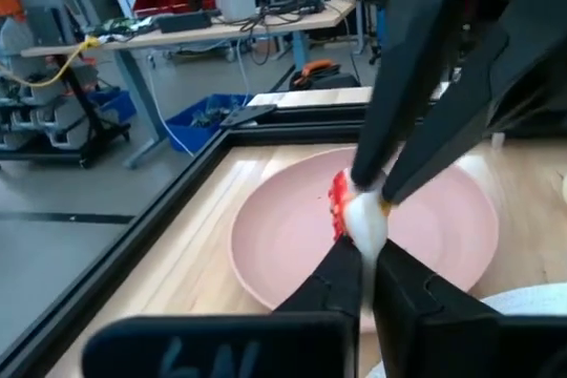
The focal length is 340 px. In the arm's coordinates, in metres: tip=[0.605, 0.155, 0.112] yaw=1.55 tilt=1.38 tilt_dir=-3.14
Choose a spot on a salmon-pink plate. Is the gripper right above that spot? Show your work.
Salmon-pink plate: pixel (278, 247)
Spot straight below the gripper: (365, 251)
Error right in the picture ≈ -0.068 m
Error up in the picture ≈ 0.125 m
Picture right, in the arm's axes = (cos(yaw), sin(yaw)) = (cos(1.55), sin(1.55)) = (0.021, 1.000)
Picture up, in the arm's axes = (-sin(yaw), cos(yaw)) = (-1.000, 0.021)
Move = error right × picture right + error up × picture up = -0.068 × (0.021, 1.000) + 0.125 × (-1.000, 0.021) = (-0.126, -0.065) m
Goal = tip + move = (0.605, 0.155) + (-0.126, -0.065) = (0.479, 0.090) m
Distance to move = √((-0.126)² + (-0.065)²) = 0.142 m
Lined up (within 0.02 m)? 0.142 ≥ 0.02, so no
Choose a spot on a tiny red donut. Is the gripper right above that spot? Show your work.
Tiny red donut: pixel (339, 201)
Spot straight below the gripper: (365, 251)
Error right in the picture ≈ -0.006 m
Error up in the picture ≈ 0.001 m
Picture right, in the arm's axes = (cos(yaw), sin(yaw)) = (cos(1.55), sin(1.55)) = (0.021, 1.000)
Picture up, in the arm's axes = (-sin(yaw), cos(yaw)) = (-1.000, 0.021)
Move = error right × picture right + error up × picture up = -0.006 × (0.021, 1.000) + 0.001 × (-1.000, 0.021) = (-0.001, -0.006) m
Goal = tip + move = (0.605, 0.155) + (-0.001, -0.006) = (0.604, 0.149) m
Distance to move = √((-0.001)² + (-0.006)²) = 0.006 m
Lined up (within 0.02 m)? 0.006 < 0.02, so yes
